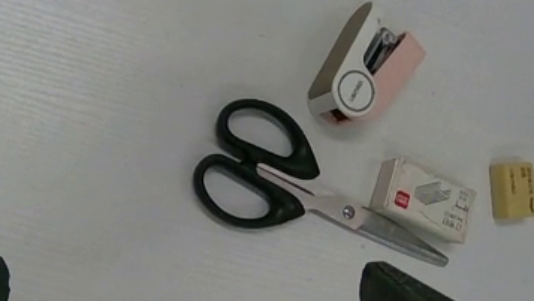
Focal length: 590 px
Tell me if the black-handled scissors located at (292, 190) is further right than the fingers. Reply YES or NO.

YES

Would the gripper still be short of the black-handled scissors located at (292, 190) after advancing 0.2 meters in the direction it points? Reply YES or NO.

NO

